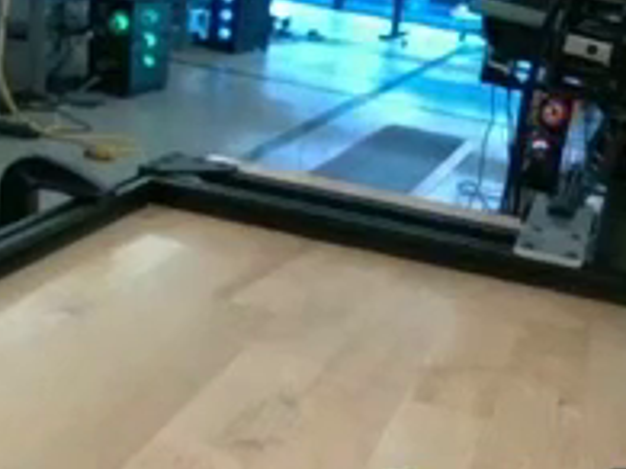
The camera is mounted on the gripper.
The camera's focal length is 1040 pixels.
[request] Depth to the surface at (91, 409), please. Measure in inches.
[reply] 19.6 in
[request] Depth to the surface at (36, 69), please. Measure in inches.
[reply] 173.8 in
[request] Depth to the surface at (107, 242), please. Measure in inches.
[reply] 28.9 in
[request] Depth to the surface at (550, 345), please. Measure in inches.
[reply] 25.3 in
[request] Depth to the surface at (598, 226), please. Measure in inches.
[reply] 29.8 in
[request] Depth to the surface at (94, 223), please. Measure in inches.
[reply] 29.6 in
